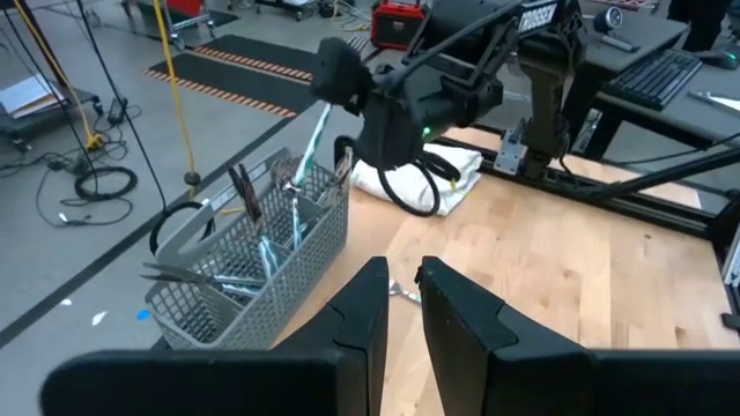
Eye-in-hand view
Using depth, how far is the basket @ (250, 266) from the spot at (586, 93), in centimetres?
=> approximately 106.7 centimetres
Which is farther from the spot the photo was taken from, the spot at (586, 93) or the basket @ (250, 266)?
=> the spot at (586, 93)
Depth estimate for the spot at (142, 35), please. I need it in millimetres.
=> approximately 3455 millimetres
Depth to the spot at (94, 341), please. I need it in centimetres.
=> approximately 136.8 centimetres
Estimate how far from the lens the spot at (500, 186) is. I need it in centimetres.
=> approximately 81.5 centimetres
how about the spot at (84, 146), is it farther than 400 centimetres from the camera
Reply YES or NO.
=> NO
